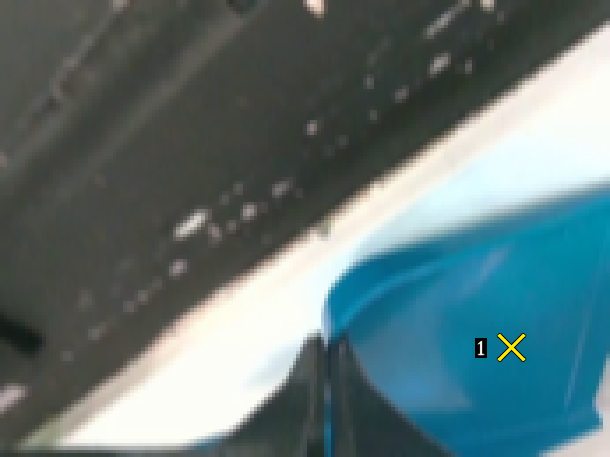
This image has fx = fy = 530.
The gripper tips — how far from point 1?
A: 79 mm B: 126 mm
A

